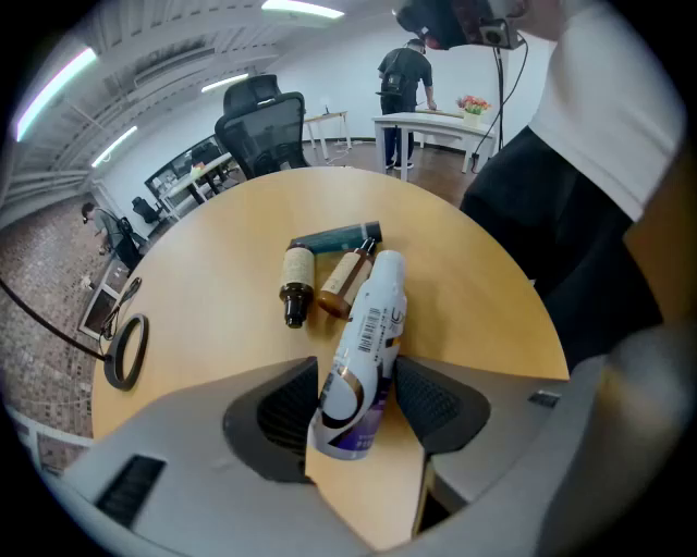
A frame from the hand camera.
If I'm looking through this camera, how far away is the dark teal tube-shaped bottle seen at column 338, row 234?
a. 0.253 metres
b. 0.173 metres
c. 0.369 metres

b

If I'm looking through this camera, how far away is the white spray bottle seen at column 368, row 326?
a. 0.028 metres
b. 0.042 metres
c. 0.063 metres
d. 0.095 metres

d

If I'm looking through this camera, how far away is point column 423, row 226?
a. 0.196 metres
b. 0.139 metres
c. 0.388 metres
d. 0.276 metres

a

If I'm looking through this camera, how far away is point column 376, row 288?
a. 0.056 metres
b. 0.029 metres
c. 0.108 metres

c

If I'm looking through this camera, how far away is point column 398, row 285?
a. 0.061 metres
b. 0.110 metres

b

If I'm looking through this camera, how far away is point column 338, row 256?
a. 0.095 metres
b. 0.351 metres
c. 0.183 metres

c

